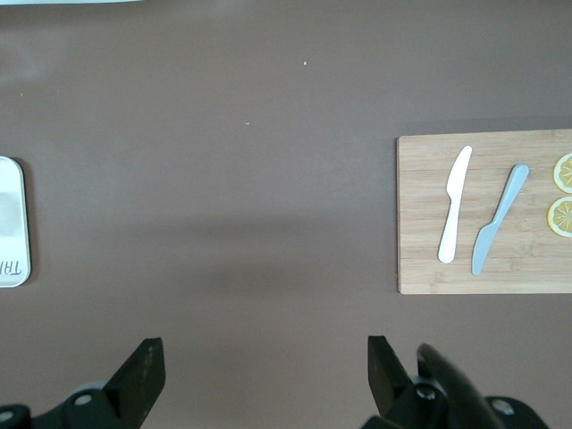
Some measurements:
So how far away from us is the point at (40, 122) in this picture? Round it. -> About 0.57 meters.
Pick the nearer of the point at (373, 54) and the point at (392, 361). -> Looks like the point at (392, 361).
Distance between the point at (458, 360) and the point at (373, 54) please
Round it. -> My estimate is 0.49 meters.
In this image, is the point at (354, 391) over 1 meter away from the camera? (Y/N) -> N
Give me the range from the camera to the point at (372, 67). Round it. -> The depth is 0.52 meters.
At what distance from the camera does the point at (20, 32) appear? Round it. -> I'd say 0.56 meters.
